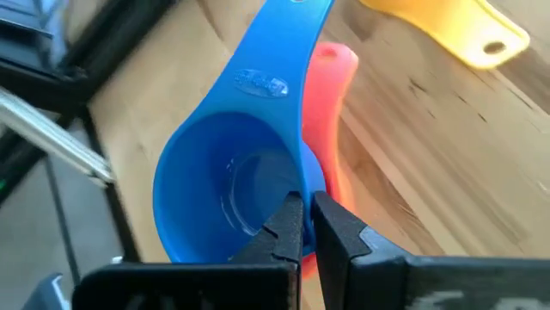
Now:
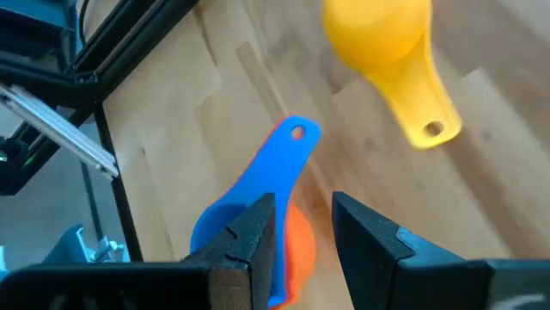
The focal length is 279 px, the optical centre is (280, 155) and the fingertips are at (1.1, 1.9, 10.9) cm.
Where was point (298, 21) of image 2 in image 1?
out of view
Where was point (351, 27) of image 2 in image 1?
out of view
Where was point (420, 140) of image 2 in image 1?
[481, 59]
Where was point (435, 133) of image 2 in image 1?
[496, 51]
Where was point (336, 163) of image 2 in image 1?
[379, 114]
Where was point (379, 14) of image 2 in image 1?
out of view
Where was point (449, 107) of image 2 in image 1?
[509, 19]
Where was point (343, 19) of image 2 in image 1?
out of view
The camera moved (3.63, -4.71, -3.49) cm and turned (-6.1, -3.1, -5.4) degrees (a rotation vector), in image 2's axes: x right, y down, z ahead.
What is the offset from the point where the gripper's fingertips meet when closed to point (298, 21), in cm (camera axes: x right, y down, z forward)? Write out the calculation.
Match in image 1: out of view, so can't triangulate
Estimated depth ≈ 24.1 cm
Right of the camera = (x − centre x) × depth / focal length = (298 − 280) × 24.1 / 279 = 1.6 cm
Down from the camera = (y − centre y) × depth / focal length = (21 − 155) × 24.1 / 279 = -11.6 cm
From the fingertips = (right, down, depth) − fingertips = (1.6, -11.6, 24.1) − (1.1, 1.9, 10.9) = (0.5, -13.5, 13.2) cm
Would closing now pinch that exact spot? no
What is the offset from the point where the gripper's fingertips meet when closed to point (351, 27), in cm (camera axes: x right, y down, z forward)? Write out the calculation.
Match in image 1: out of view, so can't triangulate
Estimated depth ≈ 17.8 cm
Right of the camera = (x − centre x) × depth / focal length = (351 − 280) × 17.8 / 279 = 4.5 cm
Down from the camera = (y − centre y) × depth / focal length = (27 − 155) × 17.8 / 279 = -8.2 cm
From the fingertips = (right, down, depth) − fingertips = (4.5, -8.2, 17.8) − (1.1, 1.9, 10.9) = (3.4, -10.1, 6.9) cm
Would closing now pinch that exact spot? no
